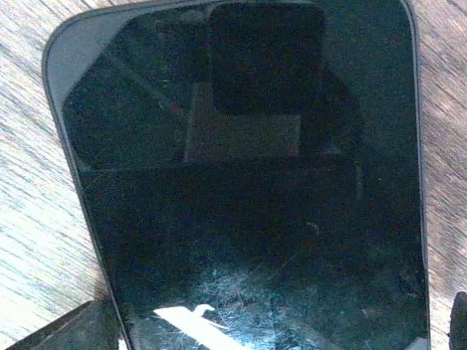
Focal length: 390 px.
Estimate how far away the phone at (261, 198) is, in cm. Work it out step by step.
Physical size: about 7.2 cm
Opposite edges: (82, 206), (420, 192)
Size in the image = sqrt((420 - 82)^2 + (206 - 192)^2) = 338 px
Distance = focal length * physical size / size in the image = 390 * 7.2 / 338 = 8.3 cm
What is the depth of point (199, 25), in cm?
7.3
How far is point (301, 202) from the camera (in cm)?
8.4
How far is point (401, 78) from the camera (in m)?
0.08
